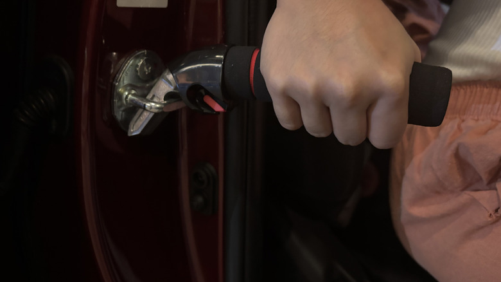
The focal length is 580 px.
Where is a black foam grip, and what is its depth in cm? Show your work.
Location: (419, 87)
Opposite edges: (225, 73), (448, 96)
Size in the image = √((448 − 225)² + (96 − 73)²) = 224 px
True size ≈ 12.0 cm
Depth = focal length × true size ÷ size in the image = 580 × 12.0 ÷ 224 = 31.1 cm
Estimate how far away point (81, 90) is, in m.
0.386
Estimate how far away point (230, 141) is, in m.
0.427
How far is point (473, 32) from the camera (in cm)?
42.0
